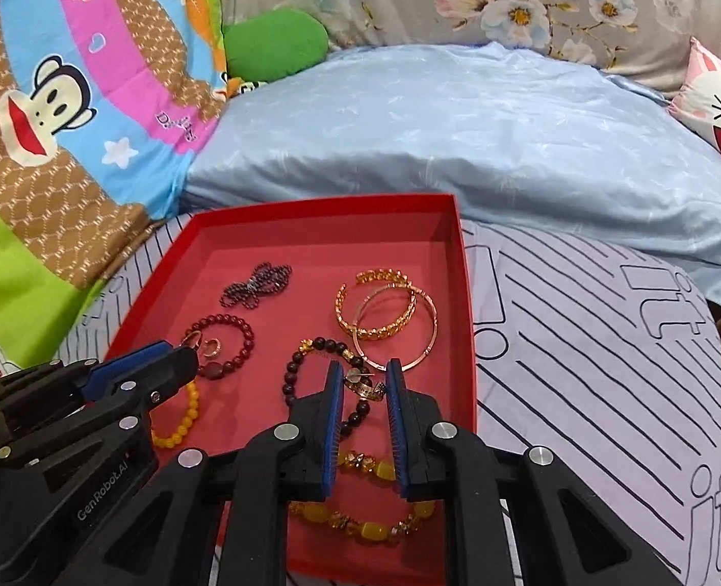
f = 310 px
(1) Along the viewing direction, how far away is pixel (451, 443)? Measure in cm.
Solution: 6.8 centimetres
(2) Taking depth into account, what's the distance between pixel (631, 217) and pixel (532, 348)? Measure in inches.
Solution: 8.8 inches
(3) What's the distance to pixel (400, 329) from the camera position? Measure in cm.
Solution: 20.8 centimetres
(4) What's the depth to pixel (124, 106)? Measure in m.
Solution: 0.360 metres
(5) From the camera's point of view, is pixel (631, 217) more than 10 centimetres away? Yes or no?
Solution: Yes
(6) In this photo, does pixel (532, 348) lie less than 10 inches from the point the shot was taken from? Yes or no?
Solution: Yes
